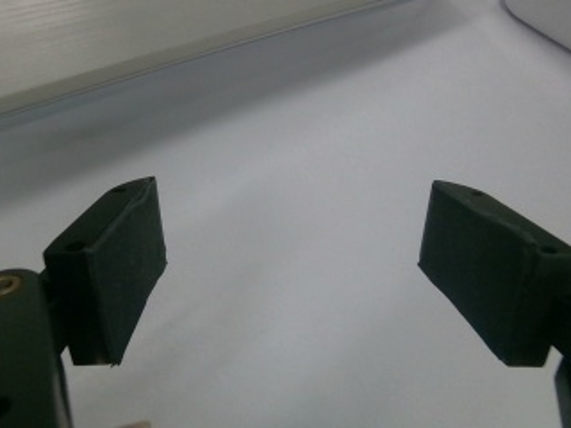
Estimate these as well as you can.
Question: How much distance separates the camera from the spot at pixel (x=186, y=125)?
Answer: approx. 20.0 cm

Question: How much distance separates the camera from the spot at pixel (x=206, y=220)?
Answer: approx. 17.9 cm

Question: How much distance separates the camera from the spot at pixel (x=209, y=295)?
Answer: approx. 16.3 cm

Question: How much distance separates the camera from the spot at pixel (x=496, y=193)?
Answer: approx. 25.5 cm

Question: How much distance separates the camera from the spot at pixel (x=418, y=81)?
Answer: approx. 28.5 cm

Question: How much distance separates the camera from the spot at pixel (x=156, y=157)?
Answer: approx. 18.5 cm

